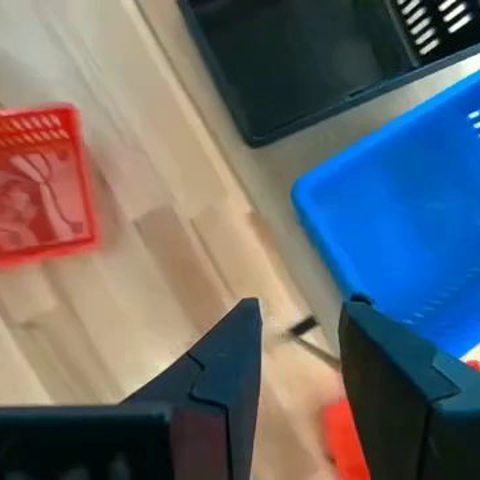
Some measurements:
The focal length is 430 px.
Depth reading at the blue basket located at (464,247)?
28.1 cm
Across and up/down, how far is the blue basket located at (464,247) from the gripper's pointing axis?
right: 12.2 cm, down: 4.7 cm
